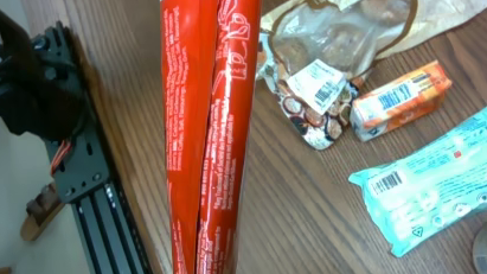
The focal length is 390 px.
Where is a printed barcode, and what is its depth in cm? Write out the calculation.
Position in the image: (397, 96)
Edges: (380, 104), (409, 89)
Apparent size = √((409 - 380)² + (104 - 89)²) = 33 px
True size ≈ 2.5 cm
Depth = focal length × true size / apparent size = 390 × 2.5 / 33 = 29.5 cm
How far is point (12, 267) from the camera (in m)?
1.600
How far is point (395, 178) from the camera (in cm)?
32.9
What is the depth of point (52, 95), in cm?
39.4
